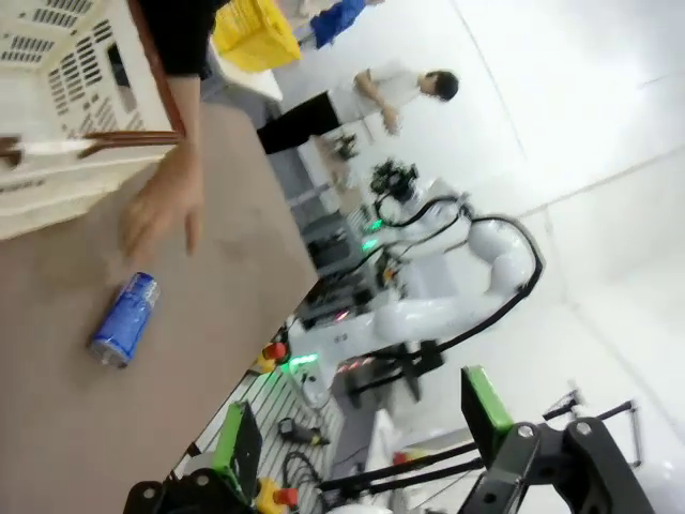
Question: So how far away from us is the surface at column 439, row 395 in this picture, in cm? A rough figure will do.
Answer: 390 cm or so.

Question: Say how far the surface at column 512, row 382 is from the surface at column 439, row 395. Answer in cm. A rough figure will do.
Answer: It comes to 80 cm.

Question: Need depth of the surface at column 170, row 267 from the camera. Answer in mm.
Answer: Looks like 641 mm.

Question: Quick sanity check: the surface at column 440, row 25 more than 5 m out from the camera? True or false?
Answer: false

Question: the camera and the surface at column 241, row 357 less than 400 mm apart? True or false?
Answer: false

